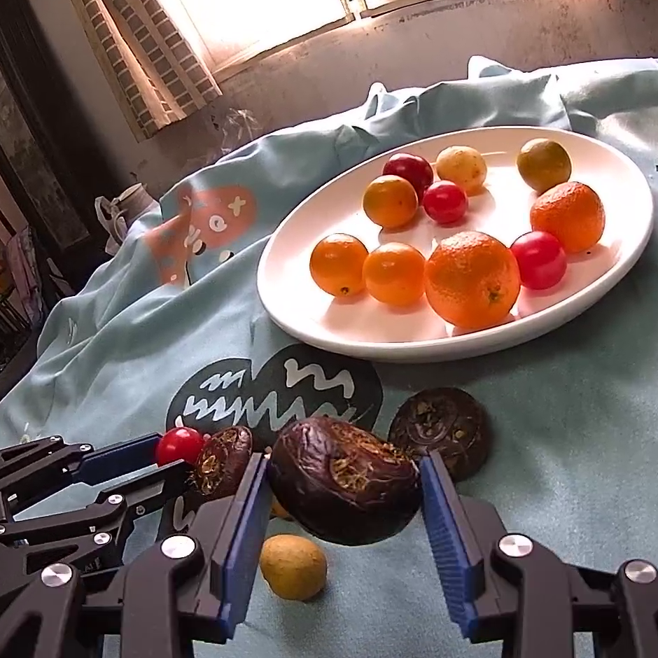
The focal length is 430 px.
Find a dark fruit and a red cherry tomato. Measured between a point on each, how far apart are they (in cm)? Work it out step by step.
Dark fruit: at (353, 491), depth ~ 10.6 cm
Red cherry tomato: at (539, 254), depth ~ 18.8 cm
Difference across the image ~ 12.3 cm
Depth difference = 18.8 - 10.6 = 8.2 cm
Distance = sqrt(difference across the image**2 + depth difference**2) = sqrt(12.3**2 + 8.2**2) = 14.8 cm
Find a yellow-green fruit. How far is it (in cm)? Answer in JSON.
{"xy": [294, 567], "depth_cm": 14.3}
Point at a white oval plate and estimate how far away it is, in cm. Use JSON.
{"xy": [360, 327], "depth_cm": 23.8}
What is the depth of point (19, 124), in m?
1.075
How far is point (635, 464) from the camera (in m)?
0.128
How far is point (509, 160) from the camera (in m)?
0.298
